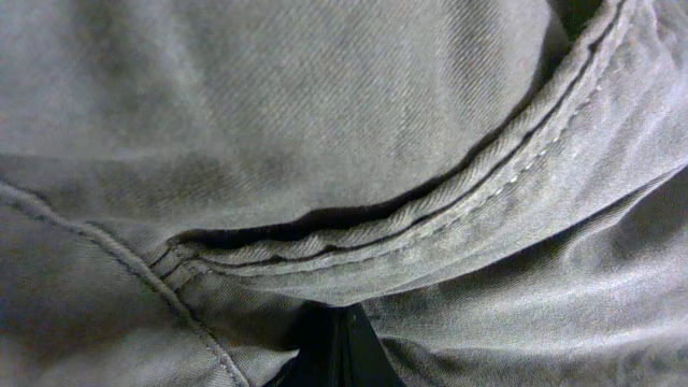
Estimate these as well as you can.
Operator: Which has the larger distance to the camera, the spot at pixel (x=218, y=242) or the spot at pixel (x=409, y=300)?
Robot: spot at pixel (x=409, y=300)
Operator: Which has the larger distance to the camera, the spot at pixel (x=470, y=54) or the spot at pixel (x=624, y=269)?
Robot: spot at pixel (x=624, y=269)
Operator: Guess how far the spot at pixel (x=615, y=19) is from the lens. [cm] Digits only.
Robot: 7.2
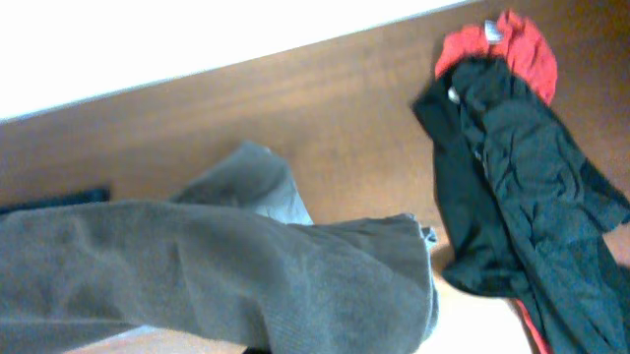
Operator: Which has the larger distance to the camera, the spot at pixel (x=536, y=270) or the spot at pixel (x=190, y=41)?
Robot: spot at pixel (x=190, y=41)
Operator: Which has the larger distance to the camera, the spot at pixel (x=290, y=129) or the spot at pixel (x=440, y=197)?
Robot: spot at pixel (x=290, y=129)
Operator: Guess how far the spot at pixel (x=489, y=70) is from the lens. [cm] Digits only.
Robot: 52.5
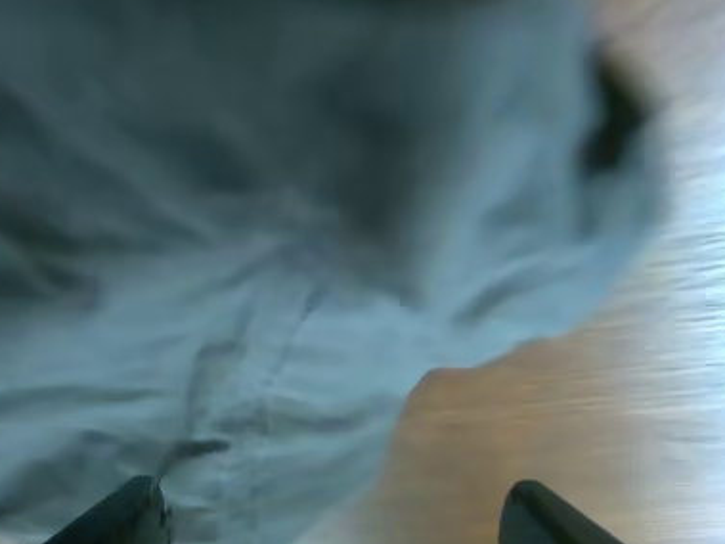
Operator: Which has the larger distance to the camera, the spot at pixel (x=131, y=115) or the spot at pixel (x=406, y=531)?
Robot: spot at pixel (x=406, y=531)
Operator: Guess how far the spot at pixel (x=366, y=43) is from the lens. [cm] Digits only.
Robot: 13.1
